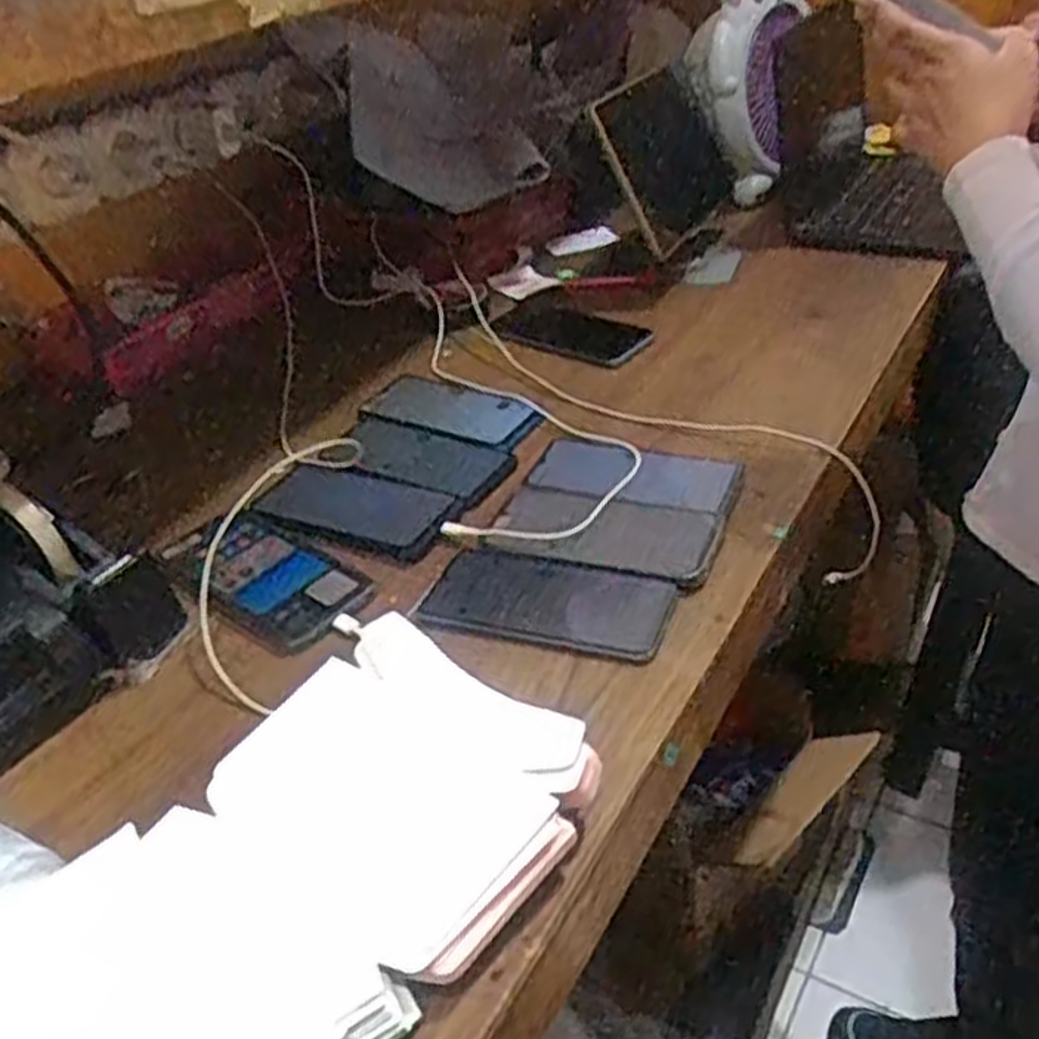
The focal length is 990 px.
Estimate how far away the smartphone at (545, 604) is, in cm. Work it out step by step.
Opposite edges: (434, 582), (668, 624)
True size across the line of sight ≈ 16.3 cm
Size in the image = √((668 − 434)² + (624 − 582)²) = 238 px
Depth = focal length × true size / size in the image = 990 × 16.3 / 238 = 67.8 cm
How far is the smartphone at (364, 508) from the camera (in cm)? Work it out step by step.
Opposite edges: (274, 485), (438, 534)
True size across the line of sight ≈ 13.3 cm
Size in the image = √((438 − 274)² + (534 − 485)²) = 171 px
Depth = focal length × true size / size in the image = 990 × 13.3 / 171 = 77.0 cm
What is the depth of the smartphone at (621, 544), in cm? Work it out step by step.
Opposite edges: (498, 515), (713, 560)
True size across the line of sight ≈ 16.1 cm
Size in the image = √((713 − 498)² + (560 − 515)²) = 220 px
Depth = focal length × true size / size in the image = 990 × 16.1 / 220 = 72.5 cm
